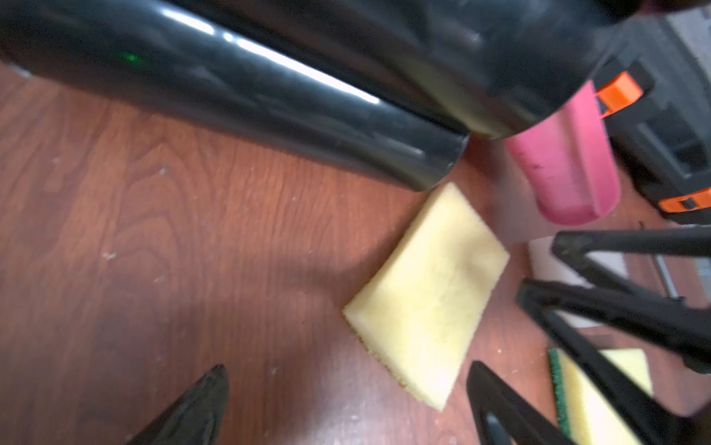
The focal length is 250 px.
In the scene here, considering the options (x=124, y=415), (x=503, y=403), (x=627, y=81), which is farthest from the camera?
(x=627, y=81)

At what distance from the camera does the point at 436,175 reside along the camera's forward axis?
0.459 ft

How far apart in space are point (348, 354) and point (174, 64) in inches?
5.62

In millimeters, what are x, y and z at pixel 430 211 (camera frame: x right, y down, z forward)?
(53, -11, 165)

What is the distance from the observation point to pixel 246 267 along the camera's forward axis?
4.99 inches

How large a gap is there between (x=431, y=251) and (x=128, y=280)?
15.5cm

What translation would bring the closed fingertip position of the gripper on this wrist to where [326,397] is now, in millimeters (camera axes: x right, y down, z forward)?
(-12, 29, 32)

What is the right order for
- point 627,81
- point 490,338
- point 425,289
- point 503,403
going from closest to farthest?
point 503,403 < point 425,289 < point 490,338 < point 627,81

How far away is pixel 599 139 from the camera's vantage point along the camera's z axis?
0.157 m

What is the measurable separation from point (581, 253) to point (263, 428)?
176mm

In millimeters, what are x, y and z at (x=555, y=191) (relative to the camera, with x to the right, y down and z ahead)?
(152, -27, 185)

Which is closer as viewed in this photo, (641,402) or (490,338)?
(641,402)

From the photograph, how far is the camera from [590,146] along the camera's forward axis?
0.157 meters

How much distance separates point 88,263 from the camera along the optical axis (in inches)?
4.06

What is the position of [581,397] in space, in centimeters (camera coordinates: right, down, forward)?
(16.7, 11.3, 17.9)

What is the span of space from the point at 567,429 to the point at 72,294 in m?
0.305

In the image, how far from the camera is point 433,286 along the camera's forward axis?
0.496 feet

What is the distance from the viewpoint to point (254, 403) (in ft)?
0.374

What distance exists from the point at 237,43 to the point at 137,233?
0.088 meters

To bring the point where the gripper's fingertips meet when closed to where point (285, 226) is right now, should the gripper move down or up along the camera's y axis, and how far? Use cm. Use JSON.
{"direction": "up", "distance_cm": 5.2}

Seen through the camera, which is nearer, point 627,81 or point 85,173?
point 85,173

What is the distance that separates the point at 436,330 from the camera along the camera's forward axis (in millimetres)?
144

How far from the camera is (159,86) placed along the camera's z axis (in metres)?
0.095

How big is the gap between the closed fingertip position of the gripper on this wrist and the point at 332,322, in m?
0.043

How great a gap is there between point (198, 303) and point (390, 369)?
0.103 metres

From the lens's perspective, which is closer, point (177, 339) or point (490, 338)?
point (177, 339)

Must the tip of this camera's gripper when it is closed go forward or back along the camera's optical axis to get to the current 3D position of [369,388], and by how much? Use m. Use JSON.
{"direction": "forward", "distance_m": 0.041}
